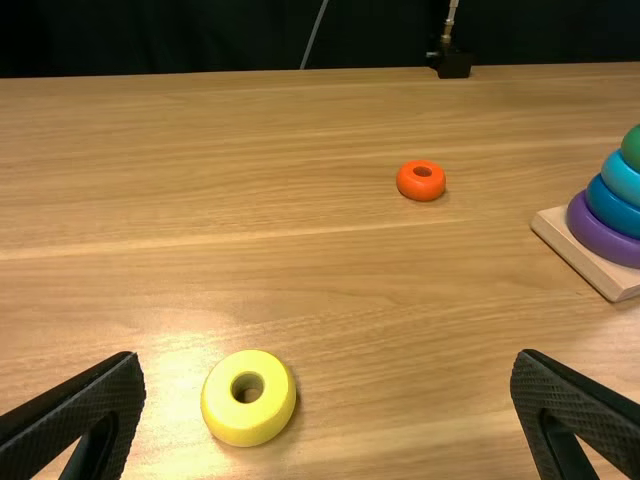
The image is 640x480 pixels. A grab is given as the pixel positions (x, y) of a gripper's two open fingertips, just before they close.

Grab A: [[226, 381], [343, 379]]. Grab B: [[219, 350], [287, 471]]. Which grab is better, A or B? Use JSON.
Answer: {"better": "B", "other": "finger_hits_object"}

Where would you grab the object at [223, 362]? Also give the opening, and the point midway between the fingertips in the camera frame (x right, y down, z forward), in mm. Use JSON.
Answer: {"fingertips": [[183, 426], [312, 383]], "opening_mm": 69, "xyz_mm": [-38, 88, 205]}

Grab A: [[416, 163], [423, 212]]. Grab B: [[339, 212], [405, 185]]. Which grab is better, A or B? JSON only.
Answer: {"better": "A", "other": "finger_hits_object"}

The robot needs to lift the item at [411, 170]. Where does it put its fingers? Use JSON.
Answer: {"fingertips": [[384, 179], [455, 193]]}

